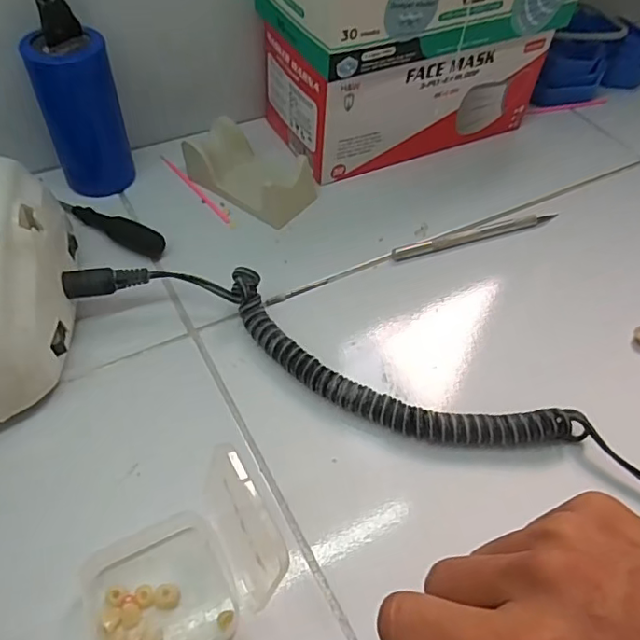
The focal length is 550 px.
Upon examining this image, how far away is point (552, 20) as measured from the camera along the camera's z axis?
1.300 ft

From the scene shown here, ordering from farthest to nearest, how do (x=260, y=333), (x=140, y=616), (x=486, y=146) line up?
1. (x=486, y=146)
2. (x=260, y=333)
3. (x=140, y=616)

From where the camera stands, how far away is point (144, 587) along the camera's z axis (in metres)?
0.240

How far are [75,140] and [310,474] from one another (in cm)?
26.8

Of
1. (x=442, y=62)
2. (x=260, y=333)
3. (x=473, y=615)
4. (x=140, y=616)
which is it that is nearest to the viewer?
(x=473, y=615)

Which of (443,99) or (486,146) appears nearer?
(443,99)

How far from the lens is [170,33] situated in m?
0.487

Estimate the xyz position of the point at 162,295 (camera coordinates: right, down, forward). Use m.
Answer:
(-0.099, -0.016, 0.348)

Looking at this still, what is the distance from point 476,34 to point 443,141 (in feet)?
0.273

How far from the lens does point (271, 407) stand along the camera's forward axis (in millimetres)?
303

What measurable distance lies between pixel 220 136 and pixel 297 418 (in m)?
0.227

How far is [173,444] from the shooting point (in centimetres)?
28.8

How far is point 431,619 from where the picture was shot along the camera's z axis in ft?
0.624

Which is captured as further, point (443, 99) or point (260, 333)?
point (443, 99)

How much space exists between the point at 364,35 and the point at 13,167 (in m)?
0.217

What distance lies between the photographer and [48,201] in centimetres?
31.9

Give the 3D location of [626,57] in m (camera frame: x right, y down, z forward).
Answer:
(0.279, -0.239, 0.502)

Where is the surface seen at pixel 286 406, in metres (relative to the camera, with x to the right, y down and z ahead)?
(-0.018, 0.047, 0.304)

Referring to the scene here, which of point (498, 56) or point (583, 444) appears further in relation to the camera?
point (498, 56)

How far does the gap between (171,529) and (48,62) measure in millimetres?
277

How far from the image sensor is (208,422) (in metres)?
0.297

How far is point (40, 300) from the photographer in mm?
284

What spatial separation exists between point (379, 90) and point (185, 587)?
1.052ft
